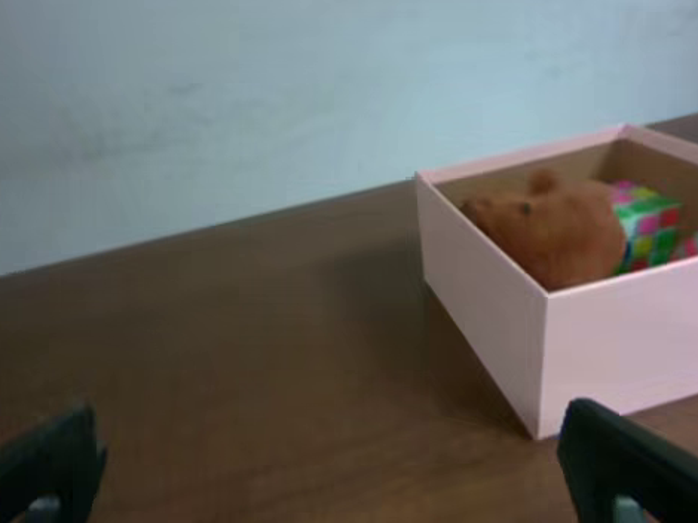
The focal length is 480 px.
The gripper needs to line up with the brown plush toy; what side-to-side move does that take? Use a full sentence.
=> The side offset from the fingertips to the brown plush toy works out to 15.3 cm right.
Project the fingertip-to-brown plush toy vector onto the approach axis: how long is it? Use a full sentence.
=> The approach-axis offset between the TCP and the brown plush toy is 24.1 cm.
